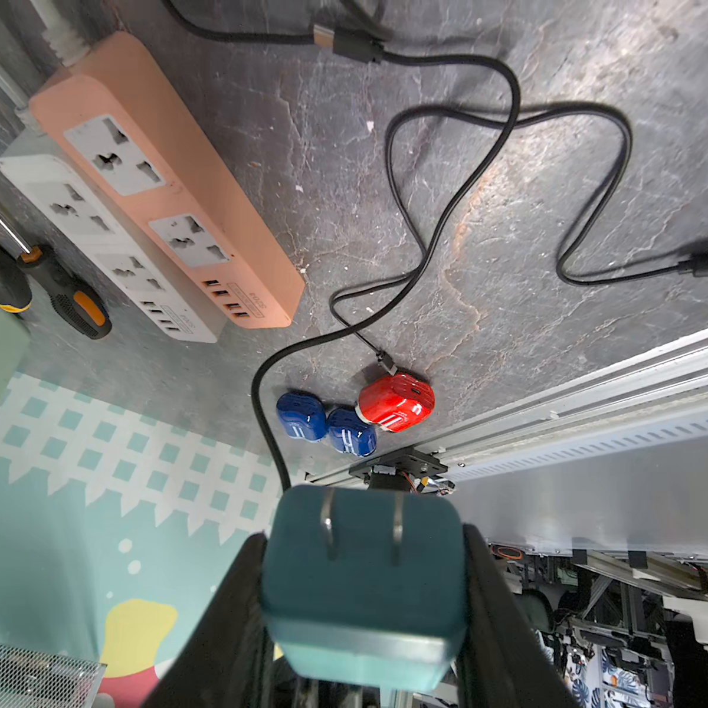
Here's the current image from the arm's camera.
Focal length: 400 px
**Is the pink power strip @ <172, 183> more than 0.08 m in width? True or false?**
false

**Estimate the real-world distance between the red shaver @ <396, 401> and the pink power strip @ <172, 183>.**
approx 0.225 m

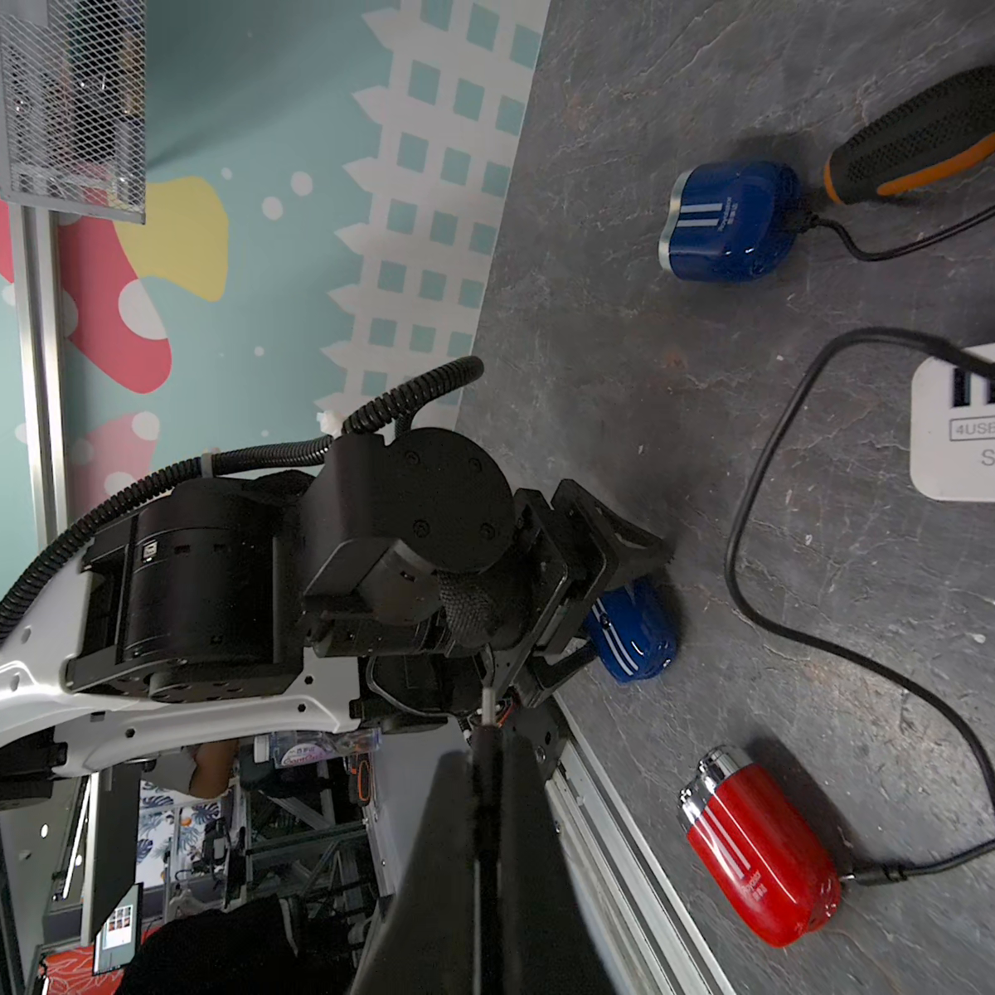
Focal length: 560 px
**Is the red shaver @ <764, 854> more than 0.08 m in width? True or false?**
false

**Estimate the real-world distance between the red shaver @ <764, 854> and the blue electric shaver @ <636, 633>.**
approx 0.112 m

